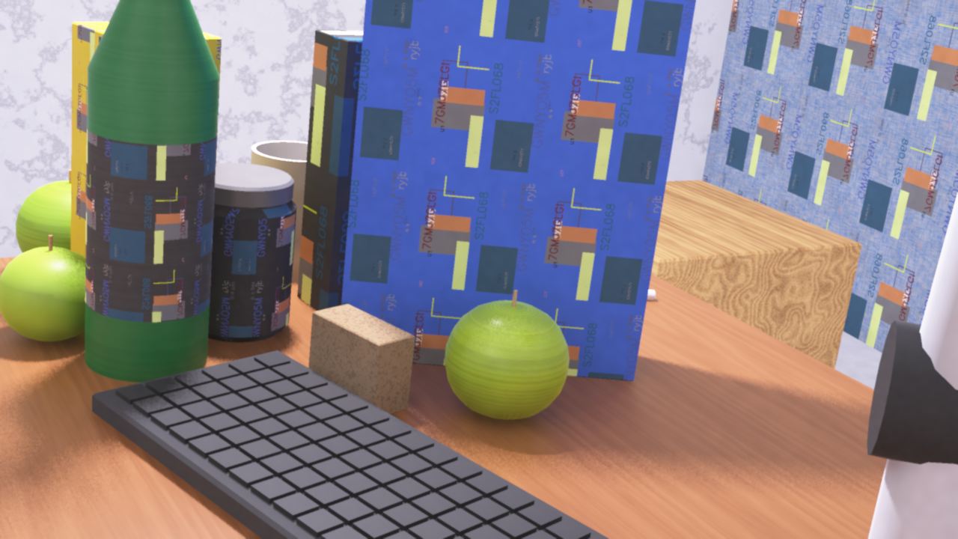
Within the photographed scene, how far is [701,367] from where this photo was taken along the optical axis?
86.6cm

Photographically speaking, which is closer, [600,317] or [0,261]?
[600,317]

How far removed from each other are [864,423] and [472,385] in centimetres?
27.8

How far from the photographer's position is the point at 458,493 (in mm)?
615

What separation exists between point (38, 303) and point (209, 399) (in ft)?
0.469

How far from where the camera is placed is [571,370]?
2.698 ft

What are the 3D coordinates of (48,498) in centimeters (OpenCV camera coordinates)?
(-21.5, 11.4, 60.0)

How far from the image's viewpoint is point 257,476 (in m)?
0.609

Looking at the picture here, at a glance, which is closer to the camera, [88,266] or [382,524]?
[382,524]

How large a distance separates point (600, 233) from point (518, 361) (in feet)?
0.421

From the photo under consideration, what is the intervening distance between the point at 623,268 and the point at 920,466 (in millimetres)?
314

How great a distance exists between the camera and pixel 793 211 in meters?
3.946

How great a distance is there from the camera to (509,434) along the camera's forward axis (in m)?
0.727

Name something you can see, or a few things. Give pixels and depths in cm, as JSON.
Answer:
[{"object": "keyboard", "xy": [319, 459], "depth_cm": 63.4}]

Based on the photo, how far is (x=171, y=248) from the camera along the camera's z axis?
28.26 inches

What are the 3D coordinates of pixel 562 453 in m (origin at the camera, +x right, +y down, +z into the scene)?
(0.049, 0.109, 0.711)

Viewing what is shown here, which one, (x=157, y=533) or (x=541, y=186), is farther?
(x=541, y=186)

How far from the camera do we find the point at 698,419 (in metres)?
0.779
